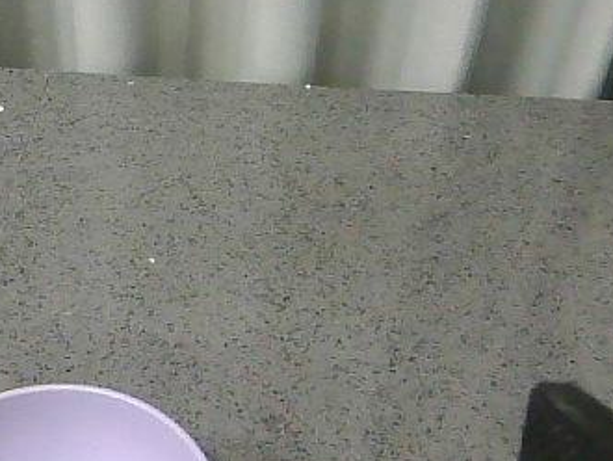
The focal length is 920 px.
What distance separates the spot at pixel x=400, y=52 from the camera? 70.6 centimeters.
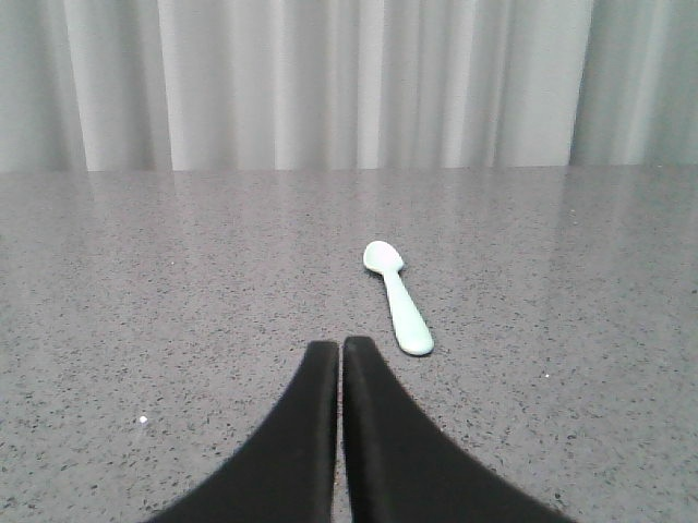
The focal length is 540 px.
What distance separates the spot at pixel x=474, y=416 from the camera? 28.7 centimeters.
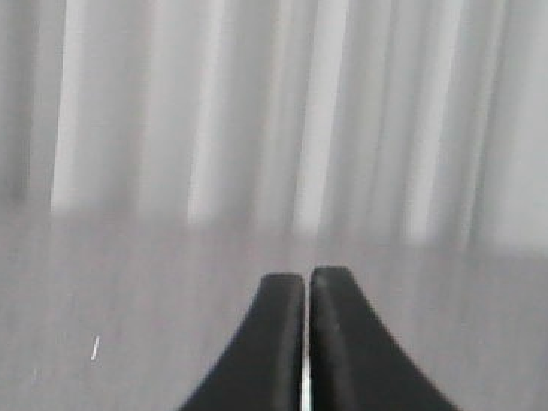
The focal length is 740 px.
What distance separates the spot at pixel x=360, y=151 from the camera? 84.9 centimeters.
